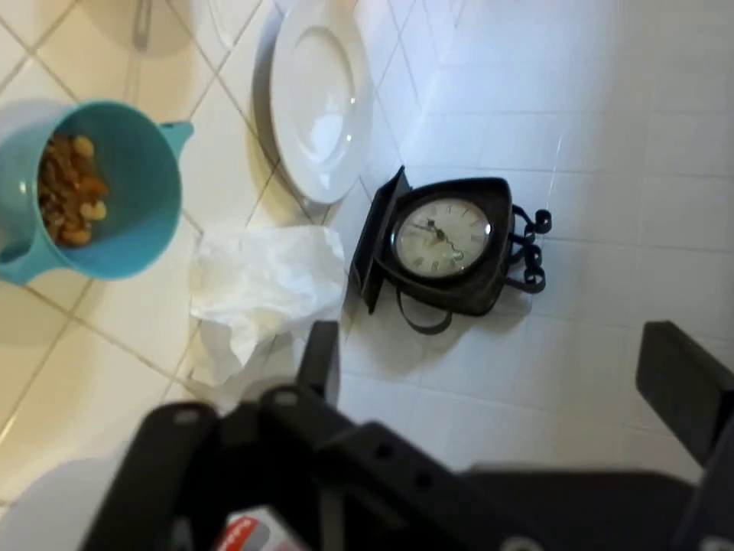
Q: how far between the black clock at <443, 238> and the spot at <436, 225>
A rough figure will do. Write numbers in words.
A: one inch
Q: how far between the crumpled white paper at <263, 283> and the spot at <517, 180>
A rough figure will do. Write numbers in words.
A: seventeen inches
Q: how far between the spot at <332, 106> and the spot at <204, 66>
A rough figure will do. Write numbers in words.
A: eight inches
